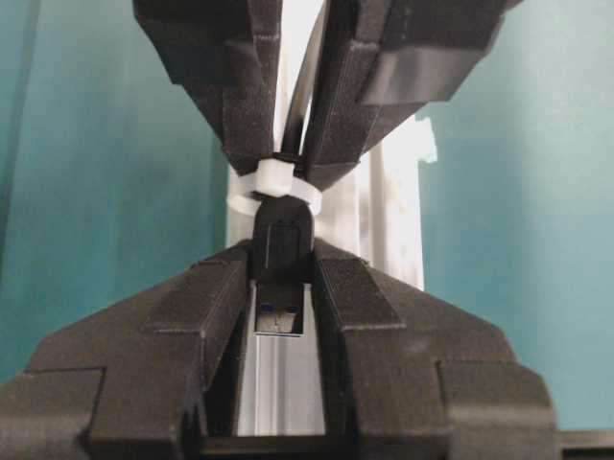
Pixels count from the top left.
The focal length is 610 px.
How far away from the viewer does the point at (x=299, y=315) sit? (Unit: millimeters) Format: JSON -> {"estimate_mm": 153}
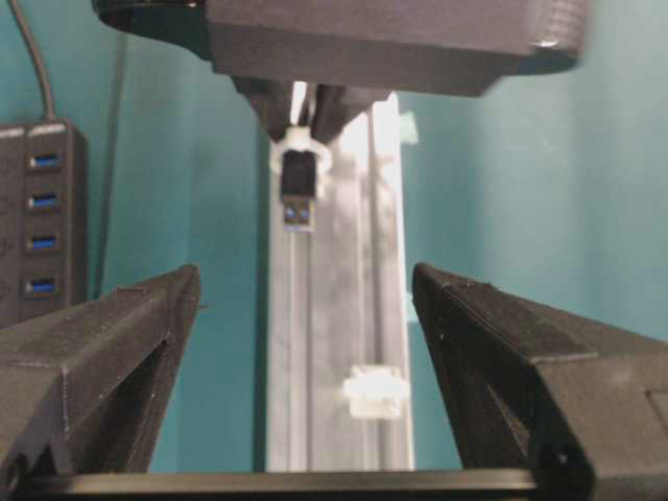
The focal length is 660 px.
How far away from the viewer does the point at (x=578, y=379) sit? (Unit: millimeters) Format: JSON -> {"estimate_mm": 82}
